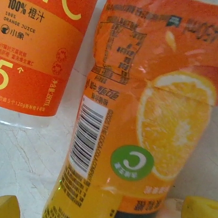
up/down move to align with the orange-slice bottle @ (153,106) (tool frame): 4.7 cm up
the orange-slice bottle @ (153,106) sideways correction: 1.8 cm to the right
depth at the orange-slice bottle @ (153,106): 7.4 cm
